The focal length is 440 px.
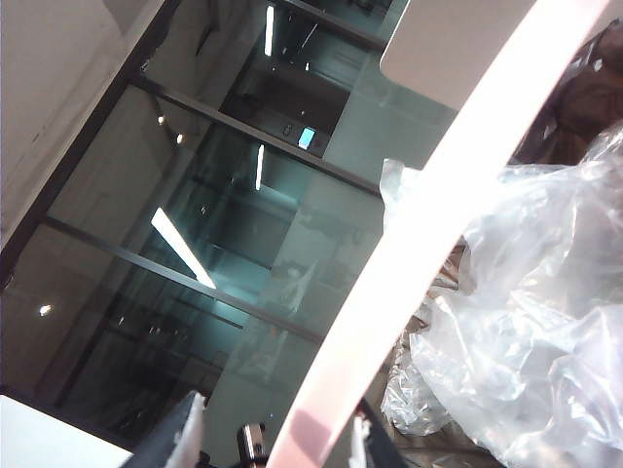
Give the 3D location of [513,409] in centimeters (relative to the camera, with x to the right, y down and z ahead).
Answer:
(6.9, 6.2, 15.8)

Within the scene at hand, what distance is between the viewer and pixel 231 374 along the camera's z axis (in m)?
2.72

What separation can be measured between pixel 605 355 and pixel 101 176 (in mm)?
3282

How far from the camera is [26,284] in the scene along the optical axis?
2741 mm

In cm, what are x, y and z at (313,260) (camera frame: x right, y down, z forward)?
(-2.2, 18.8, 295.2)

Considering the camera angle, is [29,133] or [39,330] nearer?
[29,133]

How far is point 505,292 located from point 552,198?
1.57 inches

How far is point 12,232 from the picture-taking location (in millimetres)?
2559

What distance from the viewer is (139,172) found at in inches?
123.56

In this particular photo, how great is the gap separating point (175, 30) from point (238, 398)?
8.856ft

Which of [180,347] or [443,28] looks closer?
[443,28]

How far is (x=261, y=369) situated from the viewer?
107.90 inches

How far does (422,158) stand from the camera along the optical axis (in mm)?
3207

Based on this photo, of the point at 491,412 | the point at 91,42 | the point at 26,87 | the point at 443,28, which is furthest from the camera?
the point at 91,42

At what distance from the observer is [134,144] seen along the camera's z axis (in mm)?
3148

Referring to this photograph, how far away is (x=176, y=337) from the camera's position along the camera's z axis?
2952 millimetres

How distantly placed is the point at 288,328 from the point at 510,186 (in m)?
2.71
